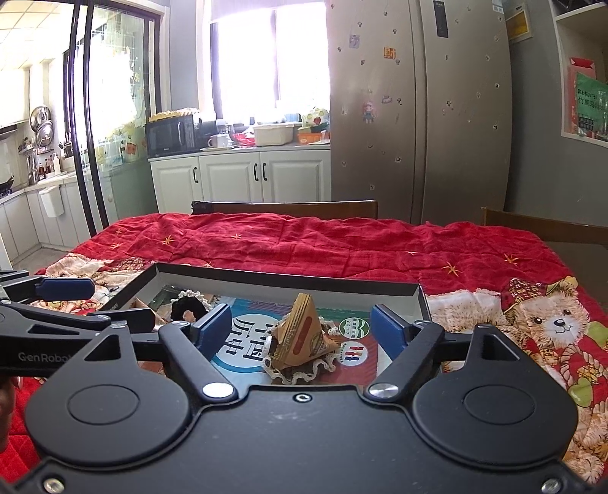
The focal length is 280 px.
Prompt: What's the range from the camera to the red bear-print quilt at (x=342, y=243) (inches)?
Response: Depth: 17.5 in.

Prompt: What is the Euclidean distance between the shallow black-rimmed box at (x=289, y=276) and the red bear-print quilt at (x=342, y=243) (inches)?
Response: Roughly 6.7 in.

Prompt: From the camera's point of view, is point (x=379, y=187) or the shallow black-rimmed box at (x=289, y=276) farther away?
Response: It's point (x=379, y=187).

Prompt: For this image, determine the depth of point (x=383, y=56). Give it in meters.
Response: It's 1.028 m away.

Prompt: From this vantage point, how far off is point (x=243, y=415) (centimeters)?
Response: Looks like 4.9 cm.

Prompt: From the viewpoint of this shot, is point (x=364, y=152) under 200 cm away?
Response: Yep

